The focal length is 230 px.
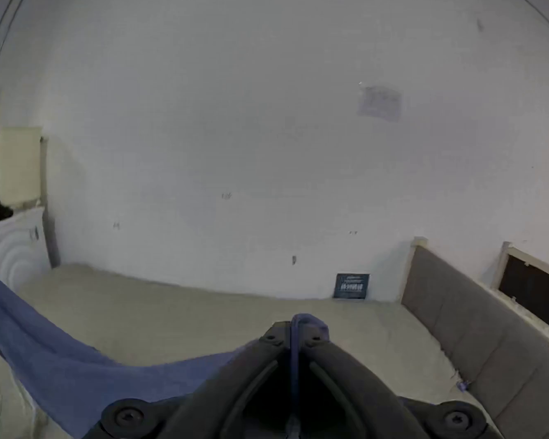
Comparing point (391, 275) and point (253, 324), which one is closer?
point (253, 324)

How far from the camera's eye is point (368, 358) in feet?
2.178

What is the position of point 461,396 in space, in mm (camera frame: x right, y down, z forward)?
(541, 536, 403)

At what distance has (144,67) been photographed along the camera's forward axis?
36.79 inches

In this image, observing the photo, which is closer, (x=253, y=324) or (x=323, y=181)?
(x=253, y=324)

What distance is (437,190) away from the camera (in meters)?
1.004

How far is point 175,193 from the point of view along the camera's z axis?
1.068 meters

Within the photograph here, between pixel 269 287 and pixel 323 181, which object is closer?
pixel 323 181

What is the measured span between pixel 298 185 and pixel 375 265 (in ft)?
1.854

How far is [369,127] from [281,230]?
24.87 inches

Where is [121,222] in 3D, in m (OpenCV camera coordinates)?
(-0.838, 0.017, 1.113)

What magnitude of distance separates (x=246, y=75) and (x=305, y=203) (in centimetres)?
65.4

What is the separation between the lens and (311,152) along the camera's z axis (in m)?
1.004

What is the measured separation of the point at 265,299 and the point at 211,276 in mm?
296

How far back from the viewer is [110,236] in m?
1.132

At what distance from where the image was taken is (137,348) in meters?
0.646

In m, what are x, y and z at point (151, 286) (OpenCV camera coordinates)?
(-0.650, 0.344, 1.099)

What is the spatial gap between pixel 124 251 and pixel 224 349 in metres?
0.832

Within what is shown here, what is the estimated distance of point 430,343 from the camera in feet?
2.167

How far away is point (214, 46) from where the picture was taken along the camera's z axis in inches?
35.69

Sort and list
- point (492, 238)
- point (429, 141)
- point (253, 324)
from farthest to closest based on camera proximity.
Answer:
point (492, 238) → point (429, 141) → point (253, 324)

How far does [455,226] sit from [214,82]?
1.455 metres

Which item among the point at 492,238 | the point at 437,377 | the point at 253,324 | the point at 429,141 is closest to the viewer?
the point at 437,377
